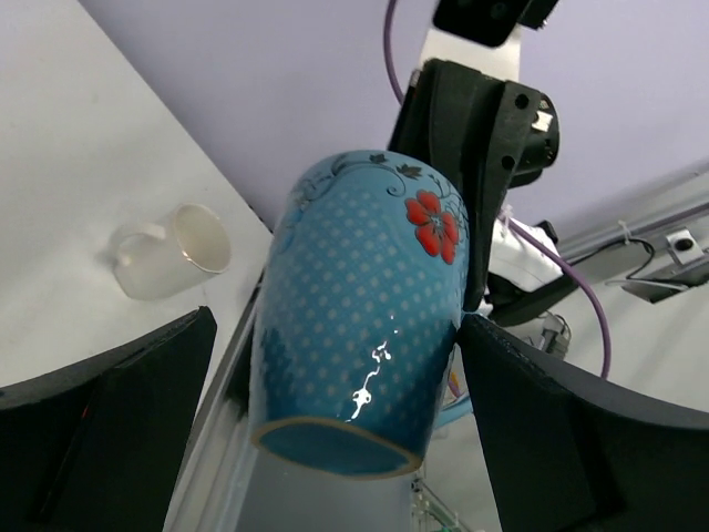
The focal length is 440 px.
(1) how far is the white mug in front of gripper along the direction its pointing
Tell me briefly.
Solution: Around 20.2 centimetres to go.
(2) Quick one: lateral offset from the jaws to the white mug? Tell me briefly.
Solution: Around 18.1 centimetres to the left.
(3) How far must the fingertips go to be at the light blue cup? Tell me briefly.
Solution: Around 2.3 centimetres to the light blue cup.
